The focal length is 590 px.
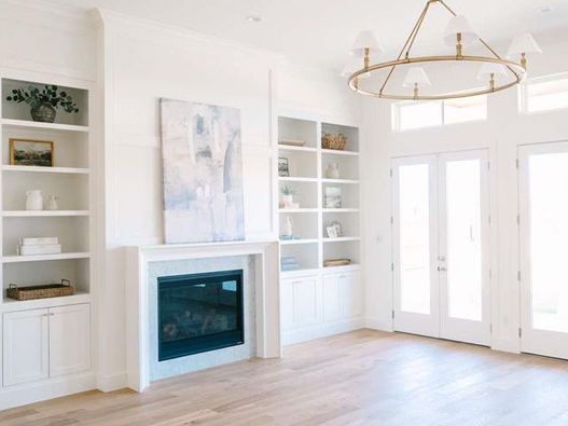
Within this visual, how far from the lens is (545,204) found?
604 cm

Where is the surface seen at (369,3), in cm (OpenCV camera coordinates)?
(74, -182, 504)

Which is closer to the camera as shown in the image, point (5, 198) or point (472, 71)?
point (5, 198)

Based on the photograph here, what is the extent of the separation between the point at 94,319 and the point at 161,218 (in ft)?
3.59

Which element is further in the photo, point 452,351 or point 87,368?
point 452,351

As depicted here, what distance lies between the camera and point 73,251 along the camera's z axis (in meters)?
5.52

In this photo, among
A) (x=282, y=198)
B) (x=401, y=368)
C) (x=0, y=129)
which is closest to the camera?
(x=0, y=129)

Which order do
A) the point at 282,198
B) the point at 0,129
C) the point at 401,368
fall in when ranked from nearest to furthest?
the point at 0,129, the point at 401,368, the point at 282,198

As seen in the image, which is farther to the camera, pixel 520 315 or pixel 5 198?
pixel 520 315

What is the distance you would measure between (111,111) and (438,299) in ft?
14.0

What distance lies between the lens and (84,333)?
524 centimetres

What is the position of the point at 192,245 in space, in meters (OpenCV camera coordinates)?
(-0.87, 0.31, 5.65)

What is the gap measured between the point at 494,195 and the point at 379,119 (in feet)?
6.29

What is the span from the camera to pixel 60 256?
5.12 metres

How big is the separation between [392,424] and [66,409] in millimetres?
2579

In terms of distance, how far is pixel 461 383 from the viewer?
5183mm

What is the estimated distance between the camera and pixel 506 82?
245 inches

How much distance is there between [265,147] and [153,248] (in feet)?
6.24

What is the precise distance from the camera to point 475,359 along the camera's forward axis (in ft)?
19.7

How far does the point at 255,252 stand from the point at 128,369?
5.70 ft

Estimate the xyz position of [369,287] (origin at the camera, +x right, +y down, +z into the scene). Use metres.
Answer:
(1.14, 0.99, 7.82)

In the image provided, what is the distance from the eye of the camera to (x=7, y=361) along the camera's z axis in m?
4.81

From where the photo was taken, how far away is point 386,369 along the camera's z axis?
5.70m
